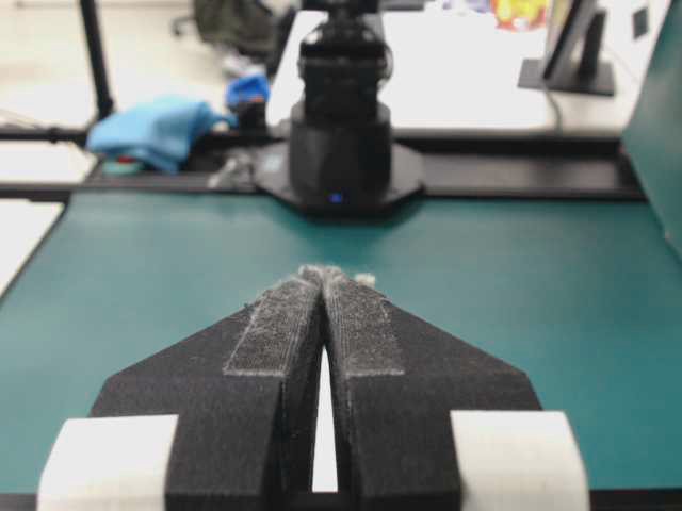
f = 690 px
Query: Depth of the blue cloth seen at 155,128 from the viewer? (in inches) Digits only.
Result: 33.9
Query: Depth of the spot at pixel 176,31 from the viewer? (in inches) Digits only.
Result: 159.4
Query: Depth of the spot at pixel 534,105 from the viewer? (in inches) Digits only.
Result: 47.1
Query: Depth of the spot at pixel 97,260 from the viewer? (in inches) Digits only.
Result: 27.2
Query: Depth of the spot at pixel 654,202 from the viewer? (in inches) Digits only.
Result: 31.4
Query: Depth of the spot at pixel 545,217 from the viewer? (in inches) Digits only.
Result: 31.3
